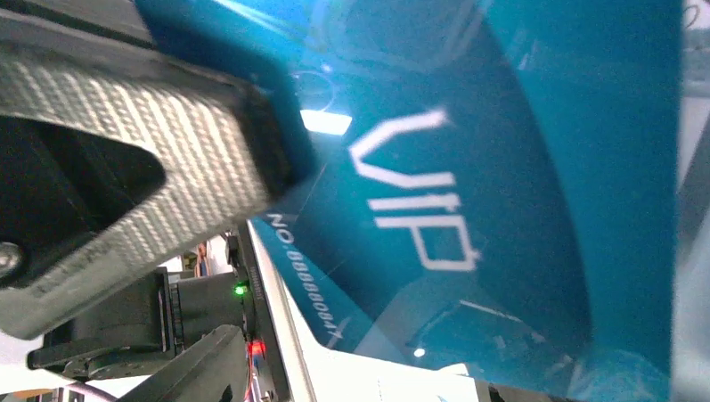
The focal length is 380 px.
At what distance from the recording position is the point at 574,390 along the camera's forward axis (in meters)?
0.048

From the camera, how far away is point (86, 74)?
0.149 ft

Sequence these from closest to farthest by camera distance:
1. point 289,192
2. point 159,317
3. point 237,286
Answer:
point 289,192 < point 159,317 < point 237,286

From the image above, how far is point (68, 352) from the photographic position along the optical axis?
0.258 m

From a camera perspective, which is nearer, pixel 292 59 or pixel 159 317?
pixel 292 59

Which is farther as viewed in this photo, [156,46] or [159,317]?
[159,317]

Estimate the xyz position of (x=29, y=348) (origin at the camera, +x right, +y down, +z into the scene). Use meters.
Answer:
(-0.224, 0.101, 0.260)

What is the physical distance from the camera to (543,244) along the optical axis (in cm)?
3.8

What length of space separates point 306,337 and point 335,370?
4.7 centimetres

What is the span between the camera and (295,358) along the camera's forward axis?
10.59 inches

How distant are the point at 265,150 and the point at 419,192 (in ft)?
0.060

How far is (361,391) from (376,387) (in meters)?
0.018

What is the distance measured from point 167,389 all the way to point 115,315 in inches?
10.32

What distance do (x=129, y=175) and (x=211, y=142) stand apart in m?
0.054

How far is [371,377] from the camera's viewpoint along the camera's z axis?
0.166m

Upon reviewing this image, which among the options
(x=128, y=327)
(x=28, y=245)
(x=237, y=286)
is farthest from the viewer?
(x=237, y=286)

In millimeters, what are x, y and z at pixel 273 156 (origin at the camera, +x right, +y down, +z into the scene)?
(-10, -5, 46)

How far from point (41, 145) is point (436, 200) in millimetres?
79

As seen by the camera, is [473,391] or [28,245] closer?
[28,245]

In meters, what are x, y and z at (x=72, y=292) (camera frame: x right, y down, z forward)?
(-0.052, 0.017, 0.070)

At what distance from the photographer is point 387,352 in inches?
2.45

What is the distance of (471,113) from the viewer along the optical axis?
0.034 meters

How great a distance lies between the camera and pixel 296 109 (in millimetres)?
43
